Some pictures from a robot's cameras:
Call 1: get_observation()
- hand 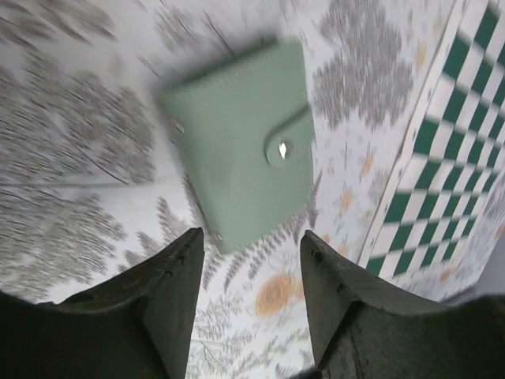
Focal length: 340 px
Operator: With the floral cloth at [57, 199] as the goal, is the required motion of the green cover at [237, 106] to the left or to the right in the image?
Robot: Left.
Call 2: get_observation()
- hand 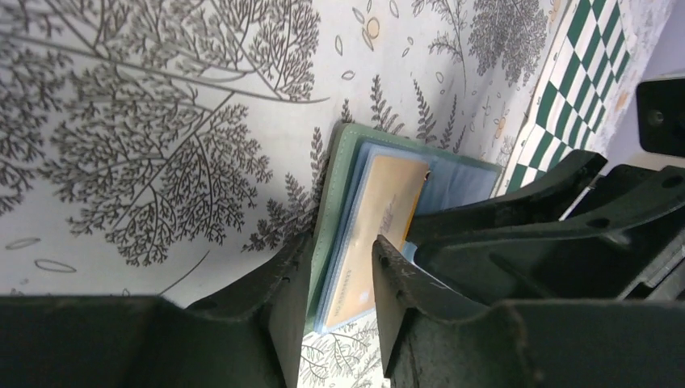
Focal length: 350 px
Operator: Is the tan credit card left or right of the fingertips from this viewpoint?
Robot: Right.
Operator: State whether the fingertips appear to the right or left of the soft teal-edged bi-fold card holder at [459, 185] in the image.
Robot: Left.
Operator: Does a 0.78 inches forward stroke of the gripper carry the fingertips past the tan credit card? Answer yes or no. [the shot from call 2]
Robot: No.
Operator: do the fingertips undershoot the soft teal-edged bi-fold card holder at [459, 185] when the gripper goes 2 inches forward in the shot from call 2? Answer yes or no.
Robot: Yes.
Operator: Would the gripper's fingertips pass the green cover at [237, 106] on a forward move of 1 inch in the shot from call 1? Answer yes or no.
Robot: No.
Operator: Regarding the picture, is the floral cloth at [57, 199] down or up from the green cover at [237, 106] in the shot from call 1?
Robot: Down.
